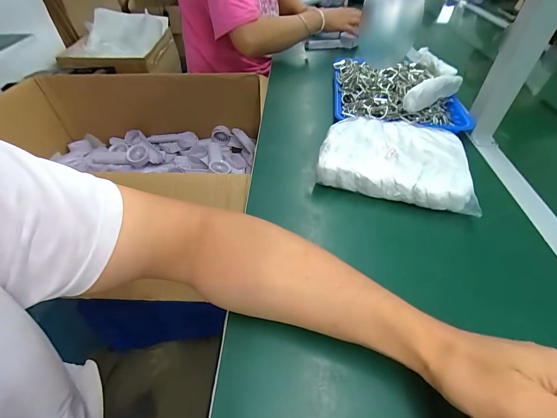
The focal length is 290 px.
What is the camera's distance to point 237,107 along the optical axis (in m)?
0.876

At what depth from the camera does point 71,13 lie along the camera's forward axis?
1.544m

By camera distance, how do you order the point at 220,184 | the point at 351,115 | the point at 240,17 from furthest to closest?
the point at 240,17 > the point at 351,115 > the point at 220,184

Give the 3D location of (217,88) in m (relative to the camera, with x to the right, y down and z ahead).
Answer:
(-0.172, -0.339, 0.813)

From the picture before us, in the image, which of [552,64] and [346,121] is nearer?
[346,121]

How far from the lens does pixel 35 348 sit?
0.766 ft

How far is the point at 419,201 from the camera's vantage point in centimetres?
40.2

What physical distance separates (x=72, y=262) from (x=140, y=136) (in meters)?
0.838

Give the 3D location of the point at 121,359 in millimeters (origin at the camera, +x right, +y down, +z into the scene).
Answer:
(-227, 219, 421)

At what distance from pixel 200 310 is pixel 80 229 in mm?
748

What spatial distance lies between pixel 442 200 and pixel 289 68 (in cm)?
57.3

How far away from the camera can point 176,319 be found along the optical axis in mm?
896

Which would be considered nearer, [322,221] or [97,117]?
[322,221]

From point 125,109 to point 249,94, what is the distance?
408mm

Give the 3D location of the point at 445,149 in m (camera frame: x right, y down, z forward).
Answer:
(0.254, -0.090, 0.442)

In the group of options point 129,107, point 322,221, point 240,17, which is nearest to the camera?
point 322,221

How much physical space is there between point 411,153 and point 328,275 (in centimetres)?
27.5

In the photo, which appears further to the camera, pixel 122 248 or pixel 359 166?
pixel 359 166

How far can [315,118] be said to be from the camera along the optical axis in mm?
575

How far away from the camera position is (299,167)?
19.51 inches

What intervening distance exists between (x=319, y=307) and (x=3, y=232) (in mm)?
239

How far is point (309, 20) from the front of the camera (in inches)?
29.10

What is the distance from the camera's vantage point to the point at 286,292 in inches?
10.36
